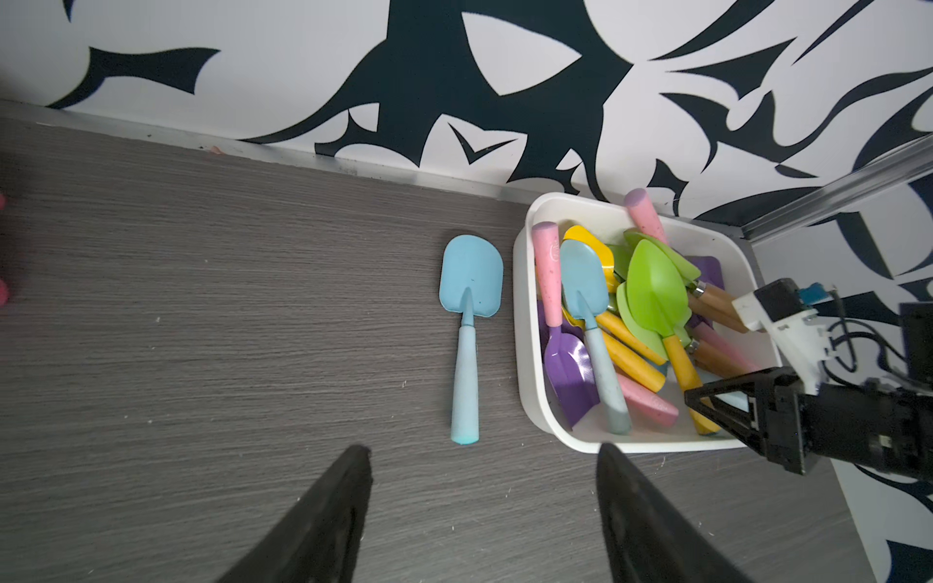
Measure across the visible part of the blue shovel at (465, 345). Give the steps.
Physical span ≈ 20.4 cm
Opposite edges: (457, 443), (475, 236)
Span in the image = √((475 − 457)² + (443 − 236)²) = 208 px
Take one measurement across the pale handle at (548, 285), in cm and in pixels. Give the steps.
Physical span ≈ 10.4 cm
Opposite edges: (544, 222), (552, 327)
Span in the image = √((552 − 544)² + (327 − 222)²) = 105 px
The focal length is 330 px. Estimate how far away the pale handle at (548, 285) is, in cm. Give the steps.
Distance from the camera = focal length × physical span / span in the image = 330 × 10.4 / 105 = 32.7 cm
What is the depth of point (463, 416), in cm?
29.5
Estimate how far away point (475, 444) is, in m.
0.318
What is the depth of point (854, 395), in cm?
25.1
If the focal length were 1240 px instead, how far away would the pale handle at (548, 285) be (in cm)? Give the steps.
Distance from the camera = focal length × physical span / span in the image = 1240 × 10.4 / 105 = 122.8 cm
